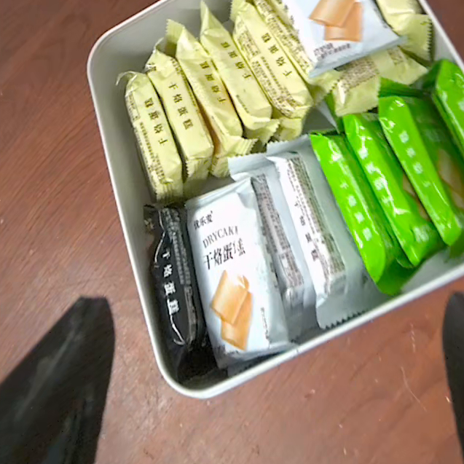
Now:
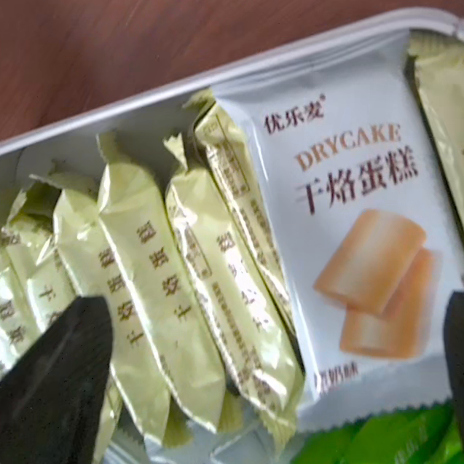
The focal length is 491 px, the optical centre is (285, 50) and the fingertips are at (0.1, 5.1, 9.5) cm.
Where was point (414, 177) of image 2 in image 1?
out of view
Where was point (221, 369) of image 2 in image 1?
[268, 100]
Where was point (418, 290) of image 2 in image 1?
[356, 16]
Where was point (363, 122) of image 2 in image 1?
out of view
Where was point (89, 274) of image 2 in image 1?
[196, 72]
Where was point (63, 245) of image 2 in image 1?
[183, 59]
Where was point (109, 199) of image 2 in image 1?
[207, 27]
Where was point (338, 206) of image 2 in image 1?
out of view
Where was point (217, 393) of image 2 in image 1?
[267, 111]
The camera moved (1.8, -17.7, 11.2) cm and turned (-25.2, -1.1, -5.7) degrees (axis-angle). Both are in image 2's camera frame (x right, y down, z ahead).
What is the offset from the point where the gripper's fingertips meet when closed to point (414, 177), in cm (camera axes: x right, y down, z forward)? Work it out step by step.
Same point in image 1: out of view, so can't triangulate
Estimated depth ≈ 12.2 cm
Right of the camera ≈ 3.2 cm
Down from the camera ≈ 2.9 cm
Offset = (right, down, depth) − fingertips = (3.2, 2.9, 12.2) − (0.1, 5.1, 9.5) = (3.1, -2.2, 2.7) cm
Would closing now pinch that exact spot? no
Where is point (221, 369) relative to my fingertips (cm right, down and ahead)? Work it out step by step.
Same point in image 1: (268, 100)
Lens distortion: small
With the camera's turn undone = (268, 100) rotated by (25.2, 1.1, 5.7) degrees = (283, -124)
Parallax in y = -124 − 369 = -493 px
Pixels from centre = -124 − 50 = -174 px
Depth = (focal length × move down − pixels from centre × move ahead) ÷ parallax = (491 × (-17.7) − (-174) × 11.2) ÷ (-493) = (-8690.7 − (-1948.8)) ÷ (-493) = -6741.9 ÷ (-493) = 13.7 cm
Right of the camera ≈ -1.8 cm
Down from the camera ≈ 8.3 cm
Offset = (right, down, depth) − fingertips = (-1.8, 8.3, 13.7) − (0.1, 5.1, 9.5) = (-1.9, 3.2, 4.2) cm
Would closing now pinch that exact spot? no
